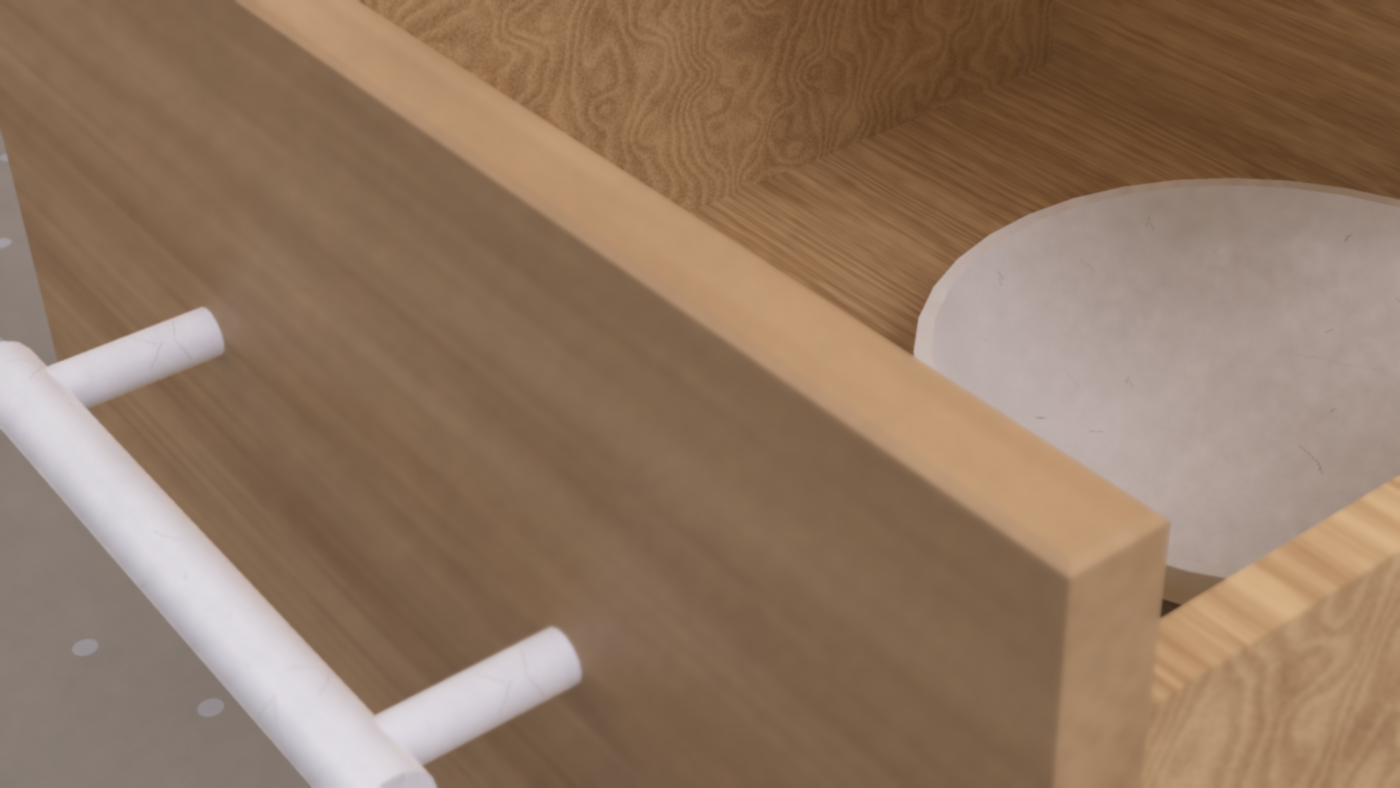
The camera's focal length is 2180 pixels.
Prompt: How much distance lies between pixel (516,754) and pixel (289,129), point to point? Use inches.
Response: 3.5

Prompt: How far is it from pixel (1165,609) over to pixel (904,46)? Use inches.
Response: 7.2

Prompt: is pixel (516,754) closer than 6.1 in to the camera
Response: No.

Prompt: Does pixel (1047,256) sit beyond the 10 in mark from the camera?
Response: Yes.

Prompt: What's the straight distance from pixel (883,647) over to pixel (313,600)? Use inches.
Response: 6.3

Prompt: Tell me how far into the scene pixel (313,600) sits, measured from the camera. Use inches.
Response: 13.7

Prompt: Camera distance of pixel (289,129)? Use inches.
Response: 11.1

